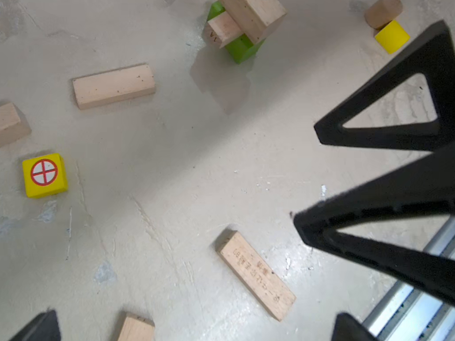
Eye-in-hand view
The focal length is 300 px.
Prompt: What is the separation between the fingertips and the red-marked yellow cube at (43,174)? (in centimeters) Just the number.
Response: 19.8

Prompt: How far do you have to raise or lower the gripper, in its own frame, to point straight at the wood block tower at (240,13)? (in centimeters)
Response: up: 5.4

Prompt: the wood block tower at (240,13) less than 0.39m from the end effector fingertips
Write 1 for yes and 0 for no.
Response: 1

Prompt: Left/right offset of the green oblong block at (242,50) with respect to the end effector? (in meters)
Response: right: 0.053

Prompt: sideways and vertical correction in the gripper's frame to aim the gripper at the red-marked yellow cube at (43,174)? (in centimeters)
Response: left: 12.4, down: 5.3

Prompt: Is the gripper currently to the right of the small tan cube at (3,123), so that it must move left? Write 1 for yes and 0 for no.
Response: 1

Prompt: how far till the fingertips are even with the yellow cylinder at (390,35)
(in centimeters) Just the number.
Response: 32.1

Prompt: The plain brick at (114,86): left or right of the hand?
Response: left

